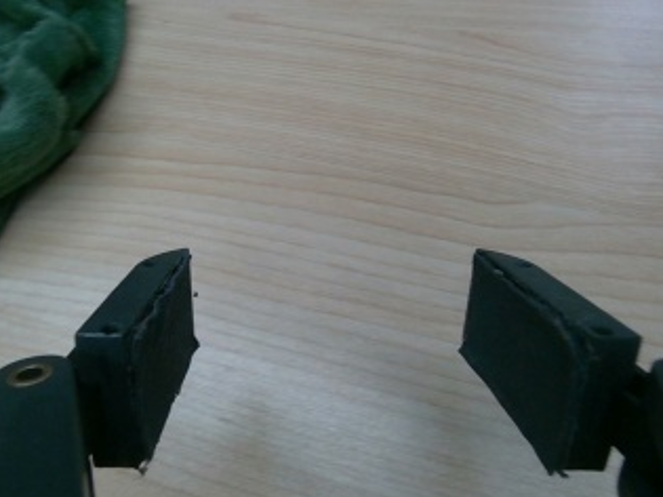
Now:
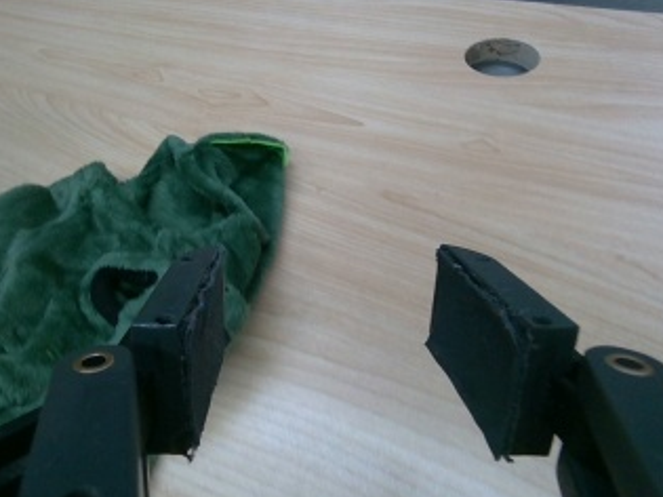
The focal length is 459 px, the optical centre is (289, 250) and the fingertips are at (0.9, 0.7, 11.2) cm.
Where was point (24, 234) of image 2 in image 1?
out of view
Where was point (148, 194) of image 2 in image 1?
out of view
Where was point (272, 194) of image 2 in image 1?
[107, 21]
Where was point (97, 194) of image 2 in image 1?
out of view
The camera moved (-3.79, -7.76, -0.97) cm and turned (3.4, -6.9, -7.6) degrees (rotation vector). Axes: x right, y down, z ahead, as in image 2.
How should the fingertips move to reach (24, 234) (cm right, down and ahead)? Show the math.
In image 1: out of view, so can't triangulate
Estimated depth ~ 23.3 cm
Right of the camera = (x - centre x) * depth / focal length = (24 - 289) * 23.3 / 459 = -13.5 cm
Down from the camera = (y - centre y) * depth / focal length = (234 - 250) * 23.3 / 459 = -0.8 cm
From the fingertips = (right, down, depth) - fingertips = (-13.5, -0.8, 23.3) - (0.9, 0.7, 11.2) = (-14.4, -1.5, 12.1) cm
Between the fingers? no
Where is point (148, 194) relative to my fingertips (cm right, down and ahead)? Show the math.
In image 1: out of view, so can't triangulate
Estimated depth ~ 27.1 cm
Right of the camera = (x - centre x) * depth / focal length = (148 - 289) * 27.1 / 459 = -8.3 cm
Down from the camera = (y - centre y) * depth / focal length = (194 - 250) * 27.1 / 459 = -3.3 cm
From the fingertips = (right, down, depth) - fingertips = (-8.3, -3.3, 27.1) - (0.9, 0.7, 11.2) = (-9.2, -4.0, 15.9) cm
Between the fingers? no
